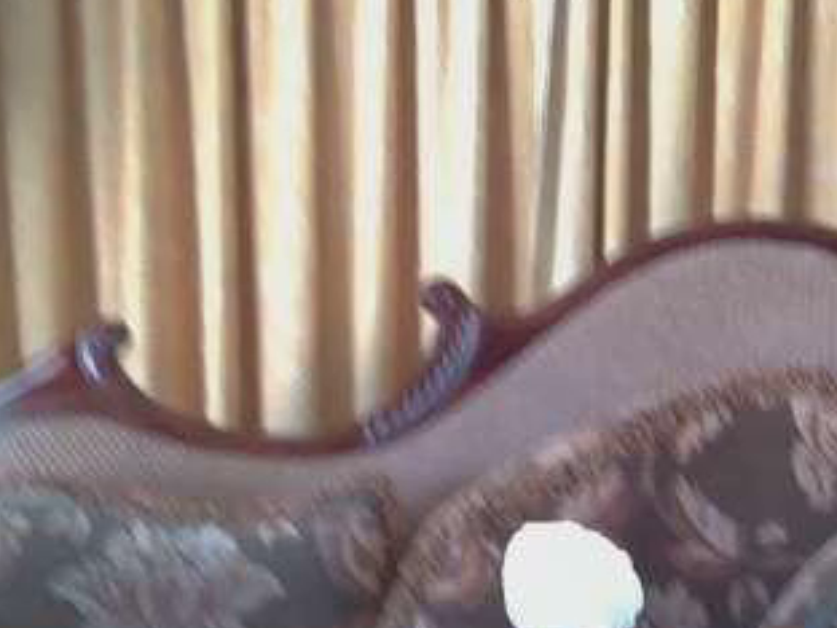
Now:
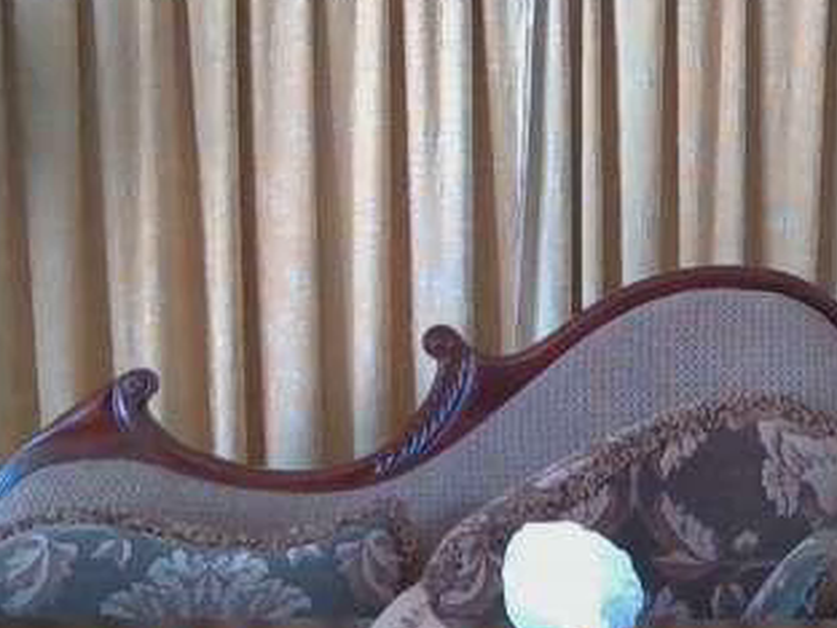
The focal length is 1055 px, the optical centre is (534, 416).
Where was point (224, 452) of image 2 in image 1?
[214, 412]
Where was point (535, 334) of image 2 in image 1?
[551, 290]
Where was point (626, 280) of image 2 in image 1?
[652, 231]
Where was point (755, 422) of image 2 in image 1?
[787, 399]
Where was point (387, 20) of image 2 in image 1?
out of view
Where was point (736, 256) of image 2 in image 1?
[775, 205]
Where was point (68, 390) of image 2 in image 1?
[50, 338]
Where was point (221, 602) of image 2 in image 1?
[185, 586]
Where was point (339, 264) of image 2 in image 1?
[340, 205]
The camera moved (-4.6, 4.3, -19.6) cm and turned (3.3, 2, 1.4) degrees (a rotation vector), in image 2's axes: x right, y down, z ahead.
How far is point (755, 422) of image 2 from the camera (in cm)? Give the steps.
In image 1: (787, 399)
Lens distortion: small
Corrected for the turn = (787, 399) rotated by (-3.3, -2, -1.4) degrees = (749, 454)
Disparity in y = 454 - 422 = 32 px
Pixels from centre = 454 - 416 = 38 px
Depth = (focal length * move down - pixels from centre * move ahead) / disparity = (1055 * 4.3 - 38 * (-19.6)) / 32 = (4536.5 - (-744.8)) / 32 = 5281.3 / 32 = 165.0 cm
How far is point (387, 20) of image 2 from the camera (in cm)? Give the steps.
In image 1: out of view, so can't triangulate
Depth ~ 235.0 cm
